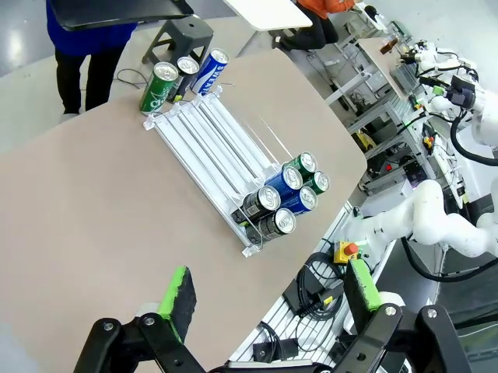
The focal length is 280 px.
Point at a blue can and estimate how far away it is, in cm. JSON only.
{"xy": [288, 182], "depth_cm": 56.8}
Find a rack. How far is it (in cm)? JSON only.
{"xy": [229, 166], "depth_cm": 67.5}
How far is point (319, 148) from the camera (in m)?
0.91
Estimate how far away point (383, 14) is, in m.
3.30
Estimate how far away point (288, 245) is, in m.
0.69
